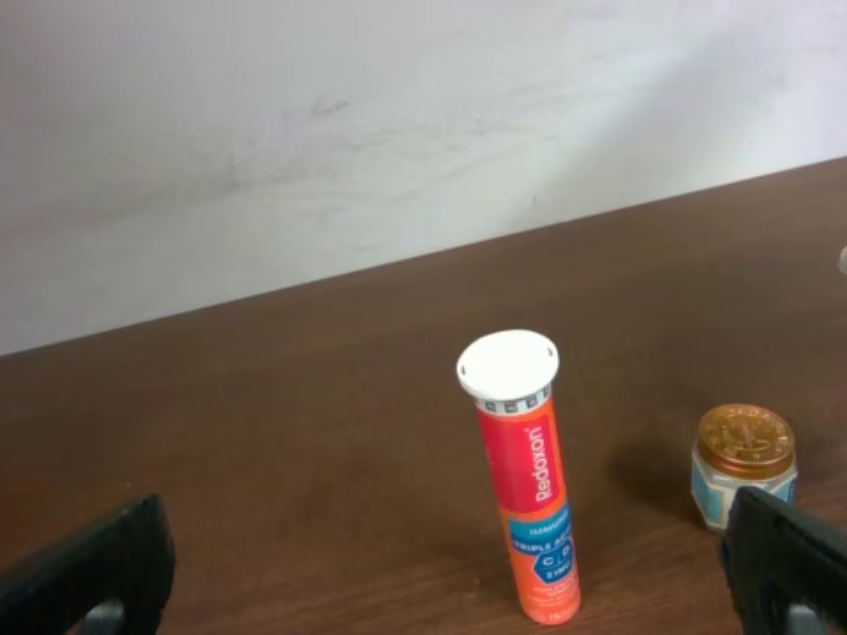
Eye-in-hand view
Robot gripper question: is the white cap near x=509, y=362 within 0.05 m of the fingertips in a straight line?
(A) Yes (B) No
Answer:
(B)
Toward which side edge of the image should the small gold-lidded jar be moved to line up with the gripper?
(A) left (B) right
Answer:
(A)
